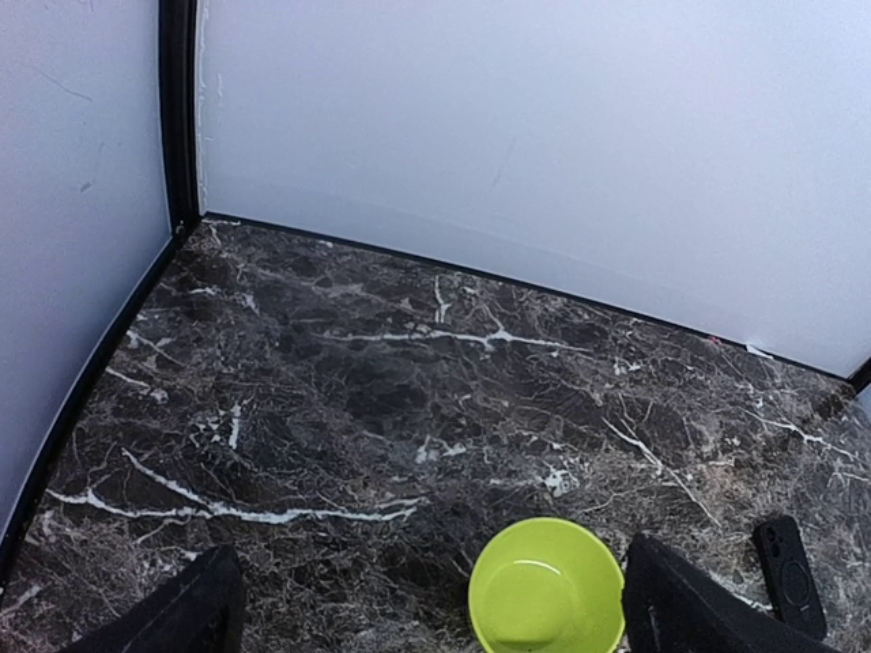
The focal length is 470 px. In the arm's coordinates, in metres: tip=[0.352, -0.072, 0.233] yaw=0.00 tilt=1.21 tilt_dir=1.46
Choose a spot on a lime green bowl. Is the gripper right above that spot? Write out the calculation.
Lime green bowl: at (546, 588)
Going straight down, the gripper lands at: (340, 651)
Gap right in the image ≈ 0.141 m
Gap up in the image ≈ 0.045 m
Image right, in the arm's axes = (cos(yaw), sin(yaw)) = (cos(0.00), sin(0.00)) = (1.000, 0.000)
Image up, in the arm's axes = (-sin(yaw), cos(yaw)) = (0.000, 1.000)
Move = gap right * image right + gap up * image up = 0.141 * (1.000, 0.000) + 0.045 * (0.000, 1.000) = (0.141, 0.045) m
Goal = tip + move = (0.352, -0.072) + (0.141, 0.045) = (0.493, -0.027) m
Length of the move = sqrt(0.141^2 + 0.045^2) = 0.148 m
Lined up (within 0.02 m)? 0.148 >= 0.02, so no
